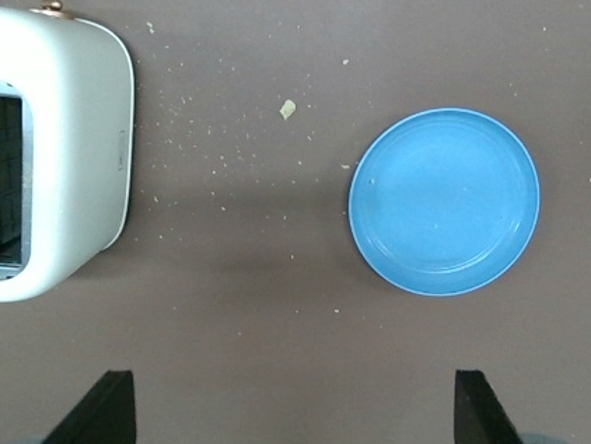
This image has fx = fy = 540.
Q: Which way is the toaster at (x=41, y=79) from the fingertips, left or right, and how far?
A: Looks like 196 millimetres to the left.
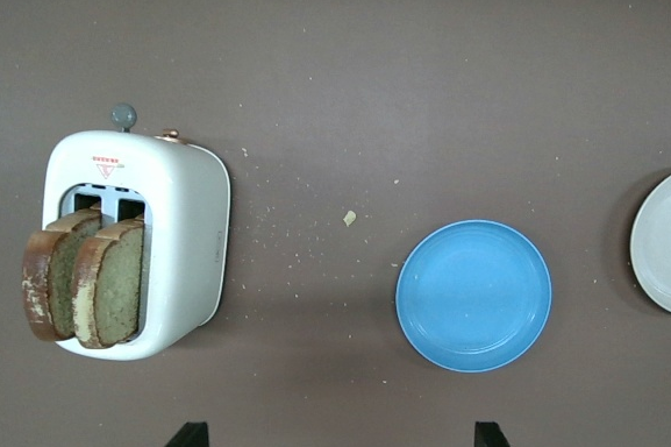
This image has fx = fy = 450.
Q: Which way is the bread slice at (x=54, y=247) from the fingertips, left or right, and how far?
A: Looks like 247 millimetres to the left.
